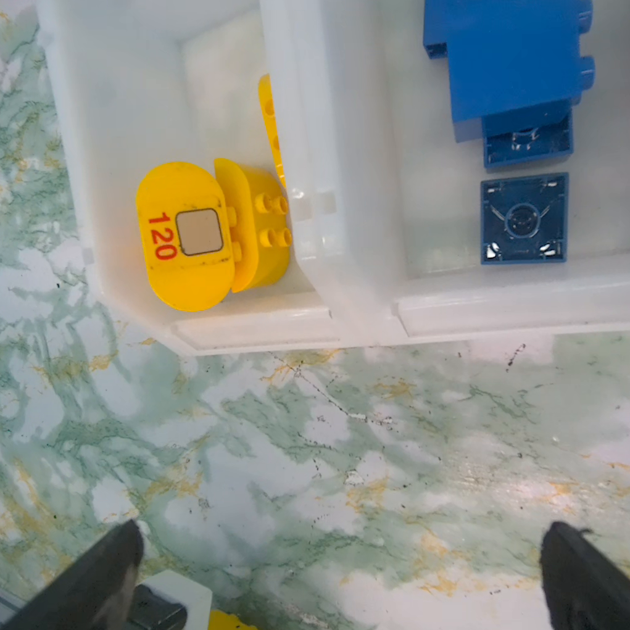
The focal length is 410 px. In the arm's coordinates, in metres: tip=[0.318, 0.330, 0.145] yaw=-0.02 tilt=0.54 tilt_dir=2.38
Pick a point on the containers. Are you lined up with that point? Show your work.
Containers: pixel (353, 329)
Spot straight below the gripper: (435, 387)
Error right in the picture: about -0.029 m
Error up in the picture: about 0.032 m
Picture right, in the arm's axes = (cos(yaw), sin(yaw)) = (cos(-0.02), sin(-0.02)) = (1.000, -0.020)
Picture up, in the arm's axes = (-sin(yaw), cos(yaw)) = (0.020, 1.000)
Move = error right * picture right + error up * picture up = -0.029 * (1.000, -0.020) + 0.032 * (0.020, 1.000) = (-0.028, 0.033) m
Goal = tip + move = (0.318, 0.330) + (-0.028, 0.033) = (0.290, 0.363) m
Distance to move = sqrt((-0.028)^2 + 0.033^2) = 0.043 m
Lined up (within 0.02 m)? 0.043 >= 0.02, so no
